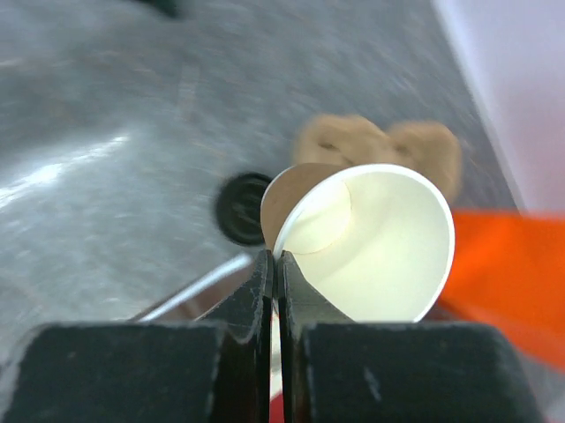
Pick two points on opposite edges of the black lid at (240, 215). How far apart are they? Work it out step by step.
True size ~ 8.1 cm
Endpoints: (237, 242), (245, 174)
Size in pixels = sqrt((245 - 237)**2 + (242 - 174)**2) = 68 px
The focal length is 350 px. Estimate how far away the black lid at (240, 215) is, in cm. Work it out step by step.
Distance = focal length * true size / size in pixels = 350 * 8.1 / 68 = 41.7 cm
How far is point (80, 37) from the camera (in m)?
0.371
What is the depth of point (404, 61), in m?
0.494
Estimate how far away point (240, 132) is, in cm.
42.4
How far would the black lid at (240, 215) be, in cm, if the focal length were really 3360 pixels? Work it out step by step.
Distance = focal length * true size / size in pixels = 3360 * 8.1 / 68 = 400.2 cm
